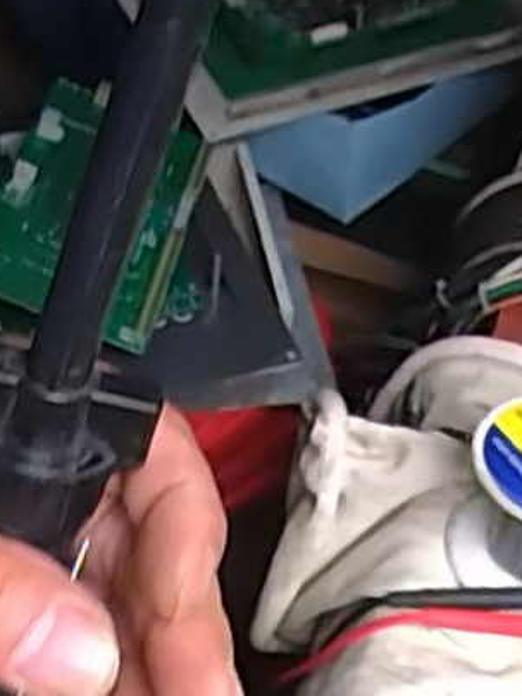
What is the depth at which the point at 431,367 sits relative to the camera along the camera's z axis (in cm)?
54.8

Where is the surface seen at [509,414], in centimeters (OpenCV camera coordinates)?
(9.5, 2.5, 42.9)

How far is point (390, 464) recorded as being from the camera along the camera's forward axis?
1.594 feet

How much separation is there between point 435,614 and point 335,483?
79 millimetres

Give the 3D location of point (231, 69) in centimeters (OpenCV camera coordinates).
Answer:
(-2.2, -20.6, 81.4)

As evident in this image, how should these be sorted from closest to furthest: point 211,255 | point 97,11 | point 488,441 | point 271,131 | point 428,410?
point 488,441, point 428,410, point 211,255, point 271,131, point 97,11

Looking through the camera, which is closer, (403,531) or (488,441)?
(488,441)

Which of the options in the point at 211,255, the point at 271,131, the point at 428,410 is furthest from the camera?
the point at 271,131

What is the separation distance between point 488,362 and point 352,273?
39.2cm

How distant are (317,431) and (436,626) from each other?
0.098 m

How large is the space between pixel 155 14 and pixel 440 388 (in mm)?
379

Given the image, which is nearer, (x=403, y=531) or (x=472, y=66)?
(x=403, y=531)

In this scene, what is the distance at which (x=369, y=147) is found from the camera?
82.9 centimetres

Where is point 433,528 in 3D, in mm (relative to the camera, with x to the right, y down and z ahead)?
(72, 75, 470)

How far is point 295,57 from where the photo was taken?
816 millimetres

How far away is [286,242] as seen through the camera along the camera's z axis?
88.3 centimetres

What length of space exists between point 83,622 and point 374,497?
11.40 inches

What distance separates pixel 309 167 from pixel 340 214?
5.3 centimetres

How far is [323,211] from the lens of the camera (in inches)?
34.38

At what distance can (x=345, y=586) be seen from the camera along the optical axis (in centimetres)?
47.9

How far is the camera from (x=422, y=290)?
88.4 cm

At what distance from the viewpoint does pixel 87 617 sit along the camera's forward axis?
0.212 meters
